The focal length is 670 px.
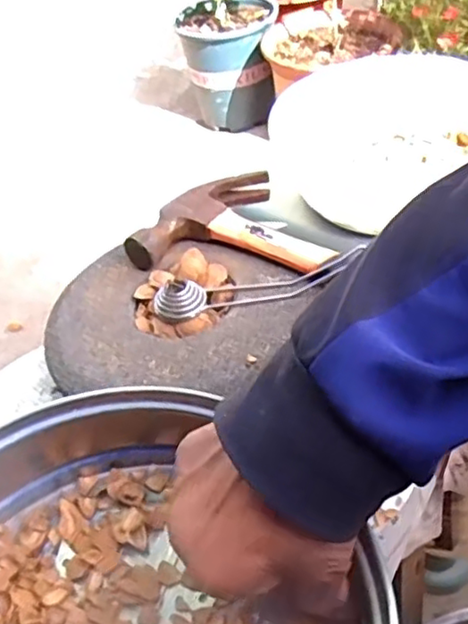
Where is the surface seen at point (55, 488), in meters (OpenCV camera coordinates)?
(-0.113, 0.113, 0.429)

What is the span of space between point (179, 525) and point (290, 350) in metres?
0.098

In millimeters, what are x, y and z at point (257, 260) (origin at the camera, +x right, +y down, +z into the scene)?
(18, -39, 497)

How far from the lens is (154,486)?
423 mm

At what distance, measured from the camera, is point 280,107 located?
60.72 inches

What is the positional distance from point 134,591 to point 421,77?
122.5 centimetres

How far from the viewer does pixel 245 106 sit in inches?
61.94

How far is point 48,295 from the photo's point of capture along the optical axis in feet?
4.110

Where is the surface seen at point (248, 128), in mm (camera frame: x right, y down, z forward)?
(37, -445, 1623)

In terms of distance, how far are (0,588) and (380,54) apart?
1.258m

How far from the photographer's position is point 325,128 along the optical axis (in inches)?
61.12

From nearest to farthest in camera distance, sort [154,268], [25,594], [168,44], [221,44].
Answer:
[25,594]
[154,268]
[221,44]
[168,44]

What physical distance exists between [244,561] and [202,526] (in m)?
0.024

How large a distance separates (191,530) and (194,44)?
1.420m

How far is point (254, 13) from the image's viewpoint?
1565mm

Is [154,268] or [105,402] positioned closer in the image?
[105,402]

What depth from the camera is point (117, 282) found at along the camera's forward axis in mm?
503

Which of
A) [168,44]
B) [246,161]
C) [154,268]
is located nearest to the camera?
[154,268]

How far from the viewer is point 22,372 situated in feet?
1.811

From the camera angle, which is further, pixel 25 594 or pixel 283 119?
pixel 283 119

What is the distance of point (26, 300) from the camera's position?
125.2 cm

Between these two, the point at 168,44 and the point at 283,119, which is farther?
the point at 168,44

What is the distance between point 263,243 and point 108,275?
4.75 inches
